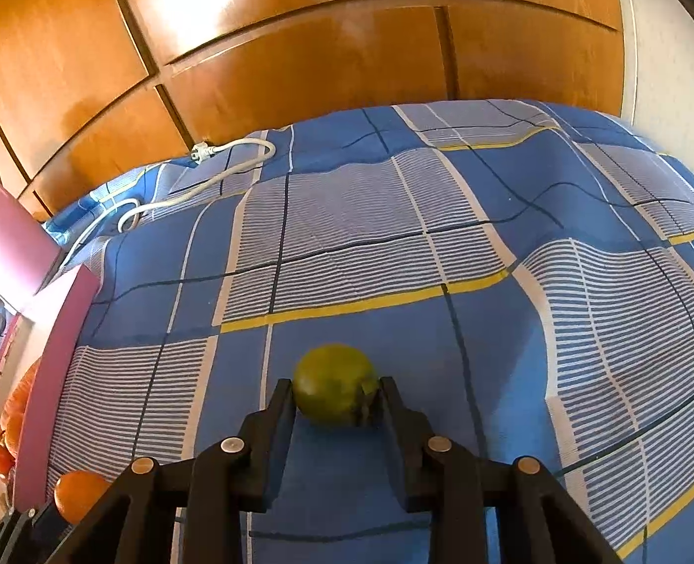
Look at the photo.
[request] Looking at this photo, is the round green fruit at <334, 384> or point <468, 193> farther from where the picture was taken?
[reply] point <468, 193>
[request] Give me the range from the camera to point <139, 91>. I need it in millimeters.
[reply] 301
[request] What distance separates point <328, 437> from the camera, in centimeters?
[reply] 11.0
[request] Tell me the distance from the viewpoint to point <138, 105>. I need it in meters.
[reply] 0.315
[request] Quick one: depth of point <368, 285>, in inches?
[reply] 6.5
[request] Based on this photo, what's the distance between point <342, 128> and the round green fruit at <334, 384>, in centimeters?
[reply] 29.6
